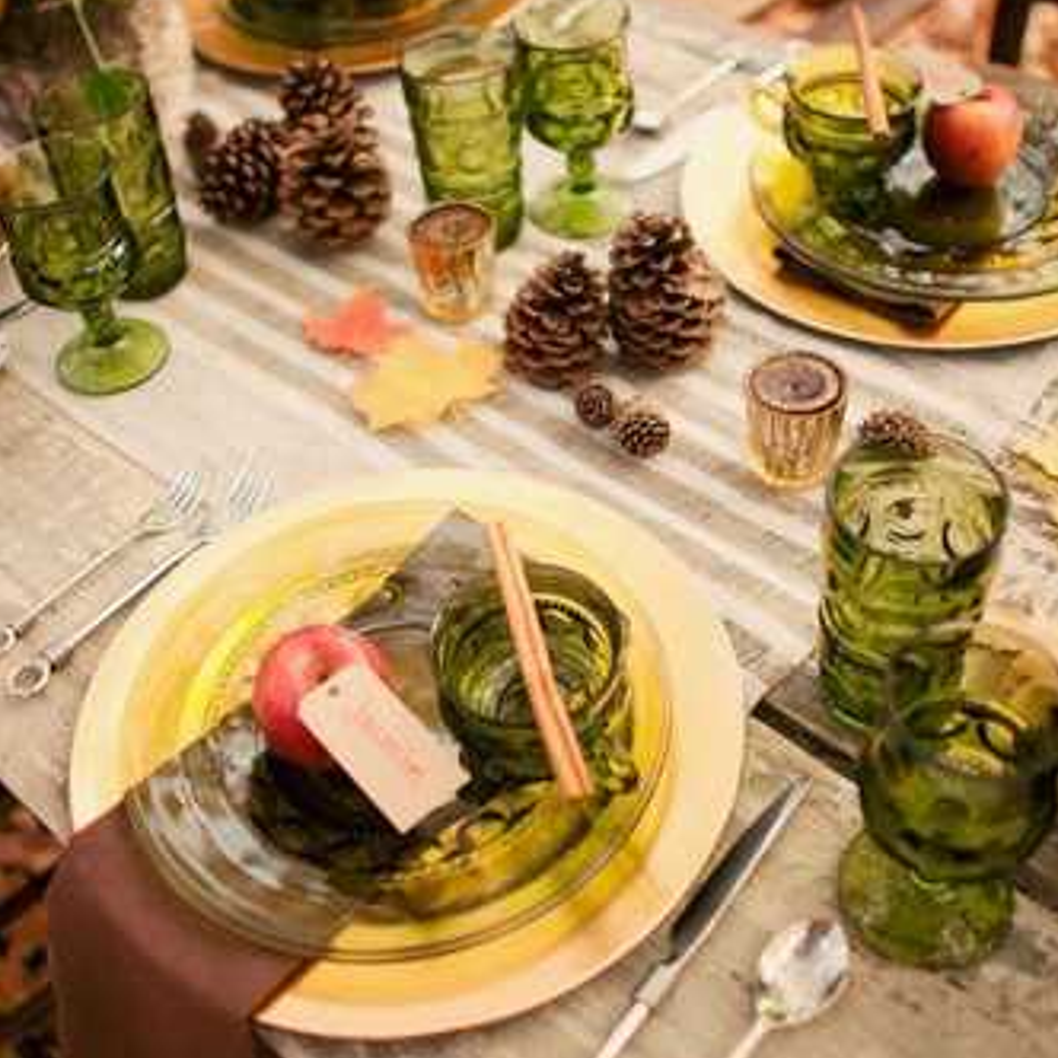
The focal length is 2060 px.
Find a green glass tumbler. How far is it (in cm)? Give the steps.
Location: (954, 795)
Edge pixels: (909, 963), (1002, 626)
Span in pixels = √((1002 - 909)² + (963 - 626)²) = 350 px
Real span ≈ 14.7 cm
Distance = focal length × real span / span in pixels = 2060 × 14.7 / 350 = 86.5 cm
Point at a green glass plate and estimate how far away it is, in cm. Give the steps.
Location: (339, 839)
Edge pixels: (135, 826), (664, 750)
Span in pixels = √((664 - 135)² + (826 - 750)²) = 534 px
Real span ≈ 23.3 cm
Distance = focal length × real span / span in pixels = 2060 × 23.3 / 534 = 89.9 cm
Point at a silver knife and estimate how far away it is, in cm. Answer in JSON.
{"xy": [654, 986], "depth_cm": 84.8}
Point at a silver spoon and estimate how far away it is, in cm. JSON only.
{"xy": [779, 1005], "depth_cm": 84.2}
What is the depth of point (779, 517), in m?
1.044
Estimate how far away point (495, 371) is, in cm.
114.6
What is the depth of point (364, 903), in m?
0.880
